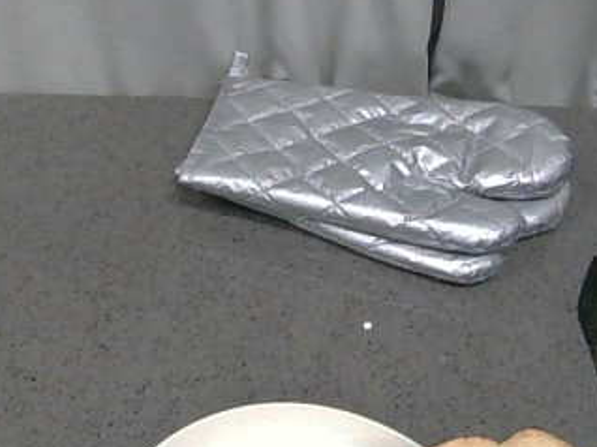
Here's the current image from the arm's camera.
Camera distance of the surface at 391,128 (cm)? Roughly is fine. 57 centimetres.
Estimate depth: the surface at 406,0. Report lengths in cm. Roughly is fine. 60 centimetres.
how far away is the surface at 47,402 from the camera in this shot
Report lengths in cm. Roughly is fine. 39 centimetres.
